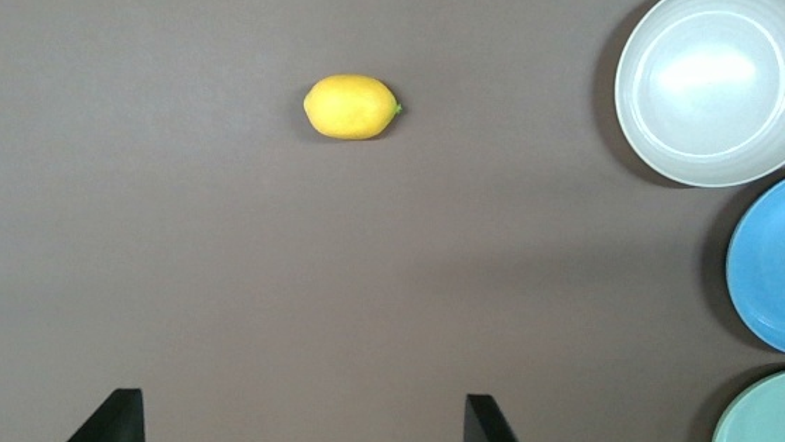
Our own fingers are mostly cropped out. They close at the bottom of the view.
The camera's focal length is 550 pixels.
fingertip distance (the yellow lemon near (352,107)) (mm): 381
